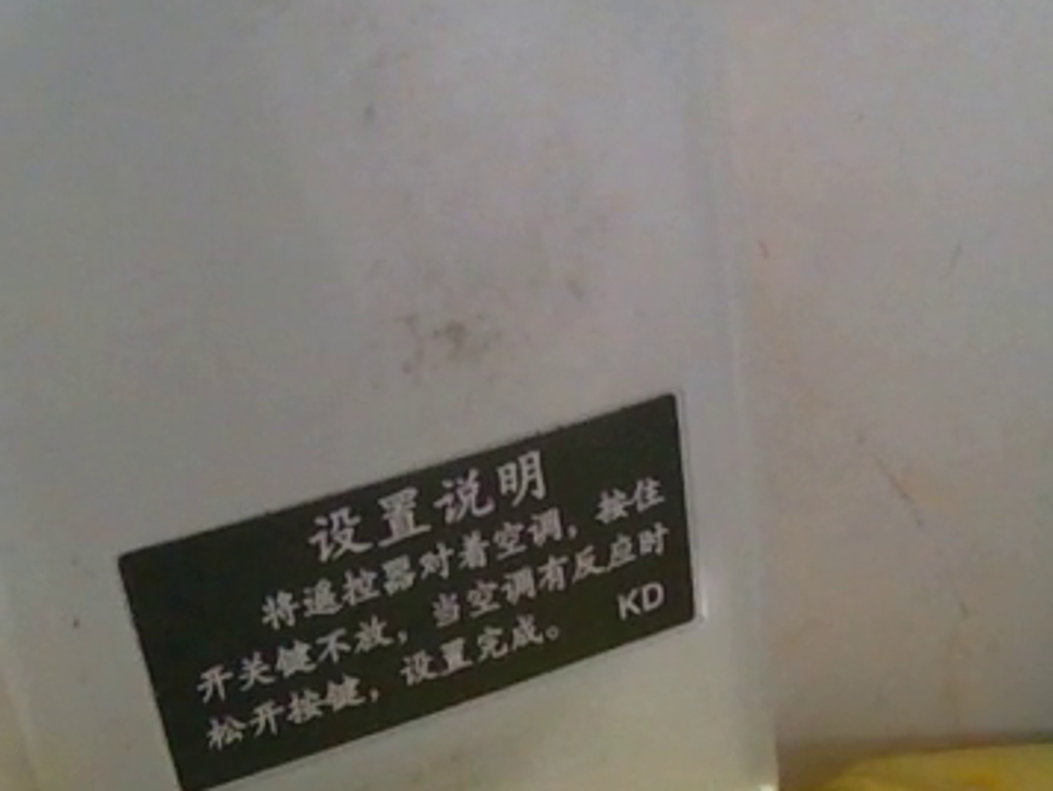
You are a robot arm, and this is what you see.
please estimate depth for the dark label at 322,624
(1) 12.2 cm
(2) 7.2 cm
2

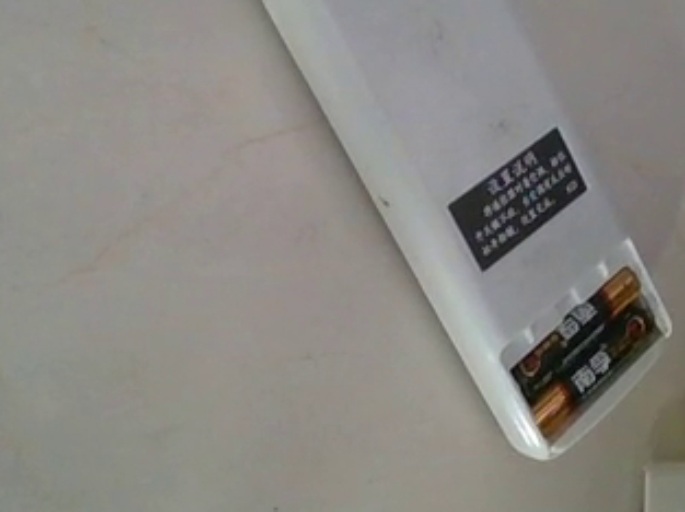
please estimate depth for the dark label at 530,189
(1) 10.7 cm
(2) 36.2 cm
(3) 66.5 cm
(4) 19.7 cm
4

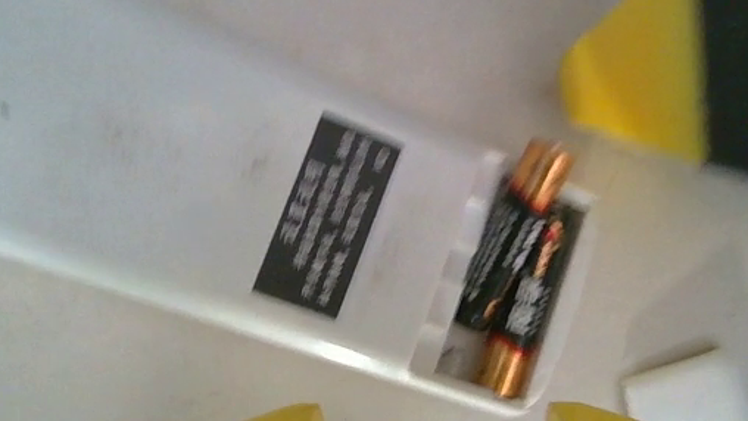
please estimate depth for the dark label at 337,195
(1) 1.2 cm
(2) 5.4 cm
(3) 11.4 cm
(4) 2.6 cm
3

